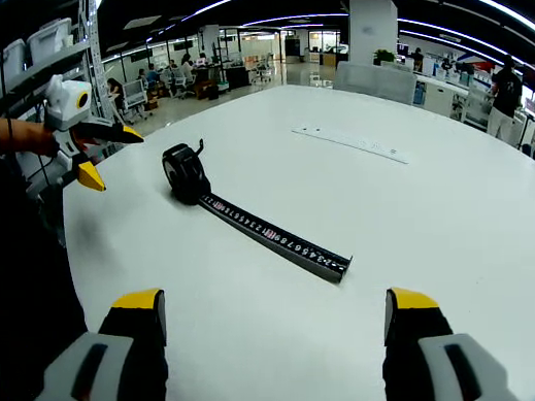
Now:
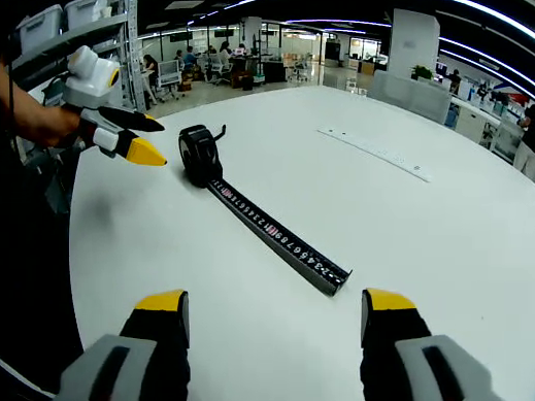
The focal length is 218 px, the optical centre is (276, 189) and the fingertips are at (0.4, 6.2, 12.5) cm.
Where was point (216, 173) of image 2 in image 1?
[205, 188]
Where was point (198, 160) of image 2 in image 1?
[185, 178]
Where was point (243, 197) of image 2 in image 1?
[236, 207]
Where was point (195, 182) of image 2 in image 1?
[185, 201]
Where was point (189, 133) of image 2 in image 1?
[172, 154]
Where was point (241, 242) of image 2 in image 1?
[239, 249]
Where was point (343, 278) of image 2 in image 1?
[345, 265]
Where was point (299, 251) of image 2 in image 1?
[300, 248]
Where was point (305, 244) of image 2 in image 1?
[305, 242]
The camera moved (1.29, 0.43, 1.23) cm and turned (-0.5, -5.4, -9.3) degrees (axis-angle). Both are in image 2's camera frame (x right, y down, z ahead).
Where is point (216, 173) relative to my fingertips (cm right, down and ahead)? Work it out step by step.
Same point in image 1: (205, 188)
Lens distortion: too large to triangulate
Estimated depth ≈ 32.7 cm
Right of the camera ≈ -9.2 cm
Down from the camera ≈ -2.4 cm
From the fingertips = (right, down, depth) - fingertips = (-9.2, -2.4, 32.7) - (0.4, 6.2, 12.5) = (-9.6, -8.6, 20.2) cm
Between the fingers? no
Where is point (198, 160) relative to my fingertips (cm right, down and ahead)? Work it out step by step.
Same point in image 1: (185, 178)
Lens distortion: too large to triangulate
Estimated depth ≈ 30.9 cm
Right of the camera ≈ -11.7 cm
Down from the camera ≈ -4.3 cm
From the fingertips = (right, down, depth) - fingertips = (-11.7, -4.3, 30.9) - (0.4, 6.2, 12.5) = (-12.1, -10.5, 18.4) cm
Between the fingers? no
